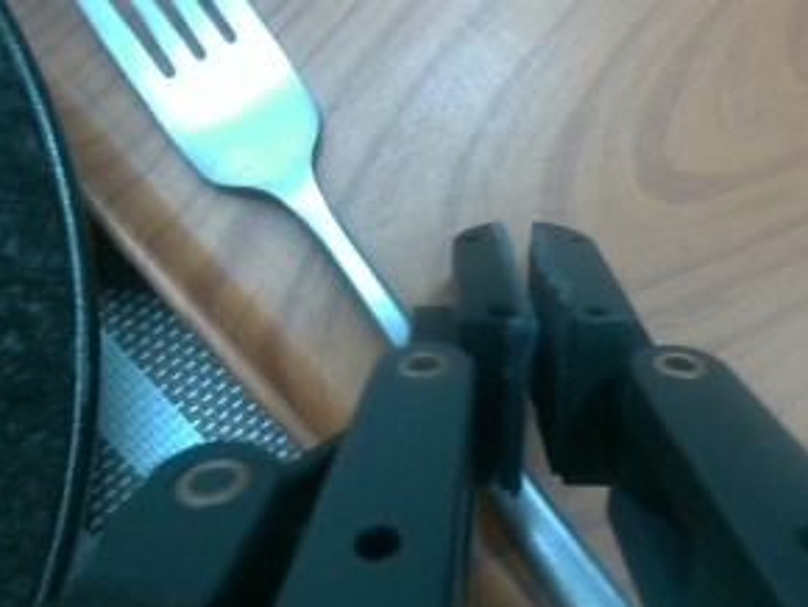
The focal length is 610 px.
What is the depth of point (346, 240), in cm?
10.1
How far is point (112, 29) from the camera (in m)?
0.097
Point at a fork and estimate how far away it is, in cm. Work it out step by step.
Position in the image: (241, 118)
Edges: (221, 185), (319, 117)
Size in the image = sqrt((319 - 221)^2 + (185 - 117)^2) = 119 px
Real size ≈ 2.0 cm
Depth = focal length * real size / size in the image = 610 * 2.0 / 119 = 10.3 cm
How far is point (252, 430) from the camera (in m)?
0.103
